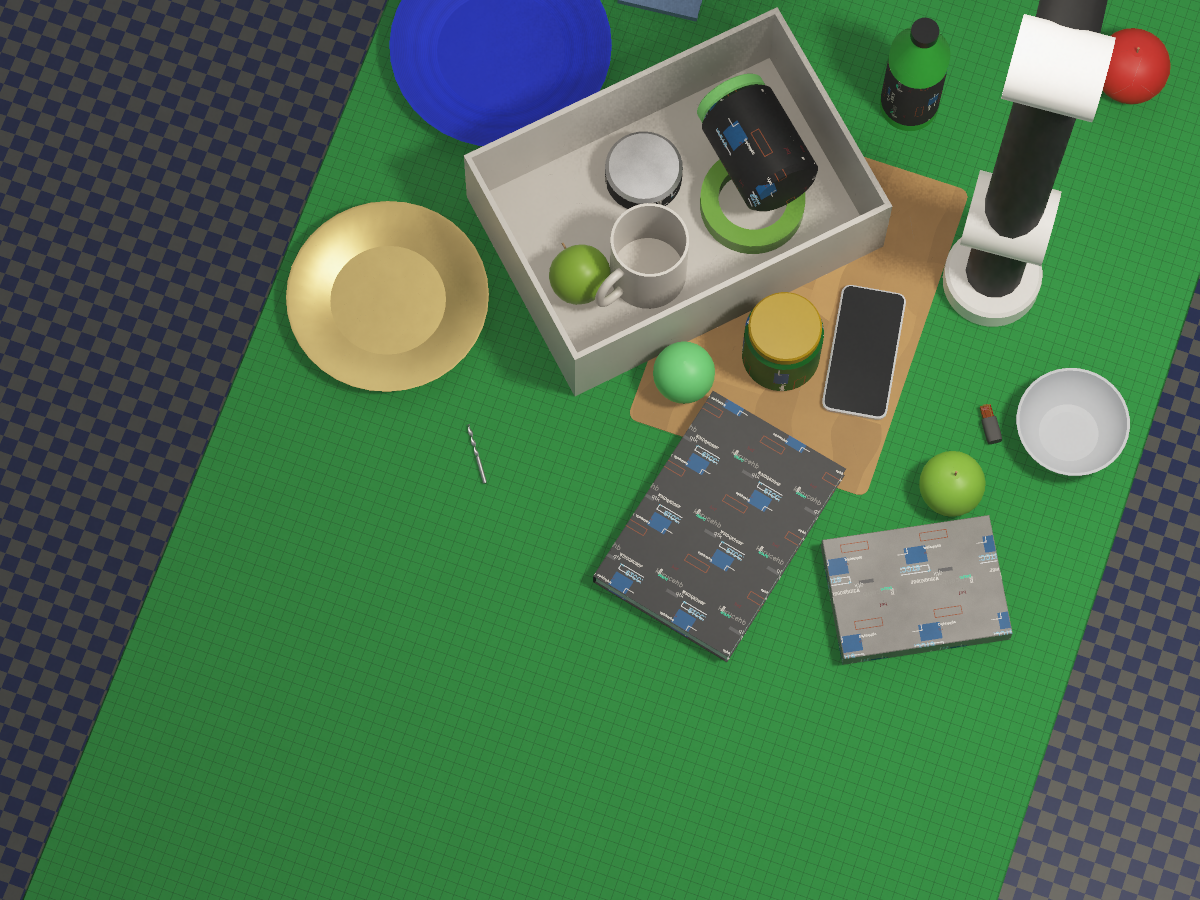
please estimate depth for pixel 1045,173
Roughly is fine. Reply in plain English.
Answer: It's about 12 feet away.
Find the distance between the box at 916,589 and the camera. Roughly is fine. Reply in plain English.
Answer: Estimated at 13 feet.
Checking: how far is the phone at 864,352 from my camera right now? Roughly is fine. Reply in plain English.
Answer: I'd estimate 13 feet.
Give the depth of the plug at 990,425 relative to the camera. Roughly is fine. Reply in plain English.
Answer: I'd say 13 feet.
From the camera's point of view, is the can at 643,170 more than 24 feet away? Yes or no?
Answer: No
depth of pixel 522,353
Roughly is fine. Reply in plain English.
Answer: The camera is 13 feet from pixel 522,353.
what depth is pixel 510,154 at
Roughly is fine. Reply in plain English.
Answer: Around 13 feet.
